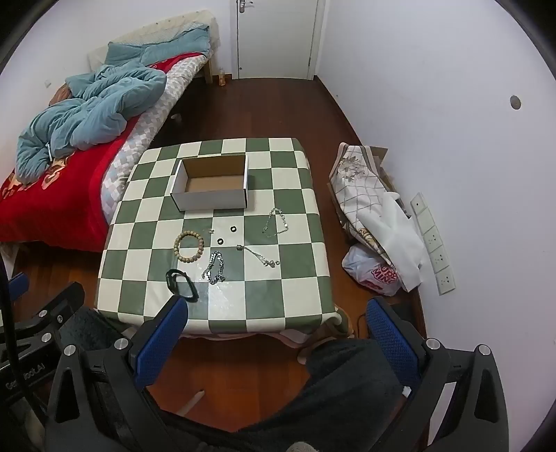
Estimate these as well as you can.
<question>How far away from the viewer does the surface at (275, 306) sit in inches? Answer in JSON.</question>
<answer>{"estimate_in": 16.1}</answer>
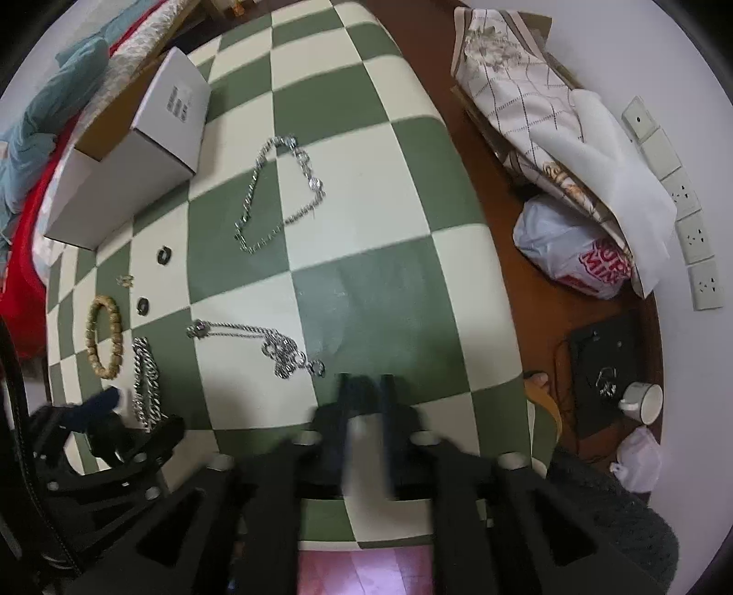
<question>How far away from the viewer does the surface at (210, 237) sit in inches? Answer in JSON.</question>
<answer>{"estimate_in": 6.3}</answer>
